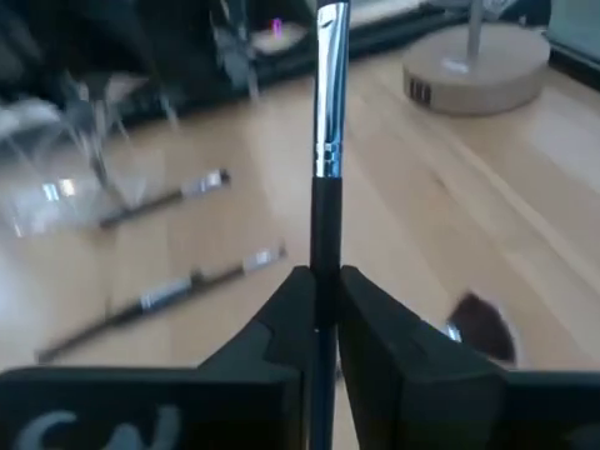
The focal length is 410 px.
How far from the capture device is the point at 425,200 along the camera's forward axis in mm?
337

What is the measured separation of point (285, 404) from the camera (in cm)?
3.5

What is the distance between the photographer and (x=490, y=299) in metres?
0.263

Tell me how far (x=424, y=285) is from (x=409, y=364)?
0.747ft

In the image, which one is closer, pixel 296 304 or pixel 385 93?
pixel 296 304

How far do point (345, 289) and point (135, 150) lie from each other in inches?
17.88

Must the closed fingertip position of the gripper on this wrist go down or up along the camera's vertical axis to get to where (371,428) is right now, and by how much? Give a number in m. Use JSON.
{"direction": "down", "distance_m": 0.021}

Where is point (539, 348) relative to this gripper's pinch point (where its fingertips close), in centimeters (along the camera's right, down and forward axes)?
(13.0, 5.1, 12.7)

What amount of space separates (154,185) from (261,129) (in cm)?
13.5

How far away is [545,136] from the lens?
14.40 inches

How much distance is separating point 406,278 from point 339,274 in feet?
0.646

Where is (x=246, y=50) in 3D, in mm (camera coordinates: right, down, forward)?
(-72, -236, 547)

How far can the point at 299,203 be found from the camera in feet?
1.189

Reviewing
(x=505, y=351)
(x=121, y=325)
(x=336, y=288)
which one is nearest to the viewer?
(x=336, y=288)

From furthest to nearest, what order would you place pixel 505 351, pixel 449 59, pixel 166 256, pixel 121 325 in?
pixel 449 59, pixel 166 256, pixel 121 325, pixel 505 351

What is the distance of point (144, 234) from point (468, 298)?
0.276 meters

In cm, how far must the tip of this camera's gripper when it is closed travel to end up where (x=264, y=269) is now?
20.9

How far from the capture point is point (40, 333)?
0.308 metres

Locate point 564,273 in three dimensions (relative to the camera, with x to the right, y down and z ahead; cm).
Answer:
(17.1, 3.1, 26.7)

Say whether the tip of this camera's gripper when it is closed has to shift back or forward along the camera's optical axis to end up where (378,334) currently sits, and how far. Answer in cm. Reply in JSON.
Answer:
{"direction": "back", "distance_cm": 3.6}

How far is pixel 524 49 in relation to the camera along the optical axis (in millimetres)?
412

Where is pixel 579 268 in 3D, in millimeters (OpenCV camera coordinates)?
(180, 28, 267)

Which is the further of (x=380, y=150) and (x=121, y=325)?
(x=380, y=150)

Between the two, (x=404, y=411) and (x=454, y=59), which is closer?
(x=404, y=411)

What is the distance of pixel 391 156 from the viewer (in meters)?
0.385

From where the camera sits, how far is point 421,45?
467 millimetres

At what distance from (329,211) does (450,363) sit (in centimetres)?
4.6
